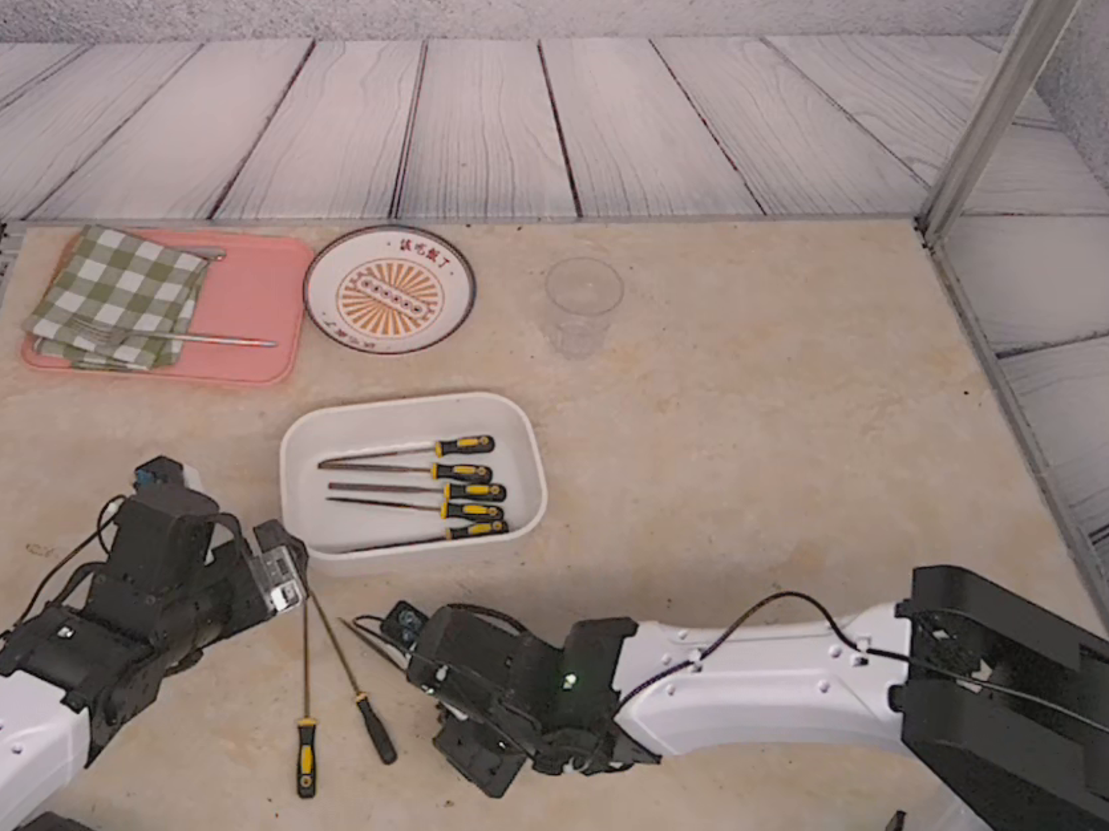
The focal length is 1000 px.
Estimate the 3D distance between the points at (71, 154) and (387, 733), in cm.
74.5
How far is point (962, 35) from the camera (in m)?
1.078
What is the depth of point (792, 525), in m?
0.979
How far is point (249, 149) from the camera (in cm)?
119.1
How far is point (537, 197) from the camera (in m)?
1.245
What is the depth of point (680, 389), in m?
1.082
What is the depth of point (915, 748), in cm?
44.4
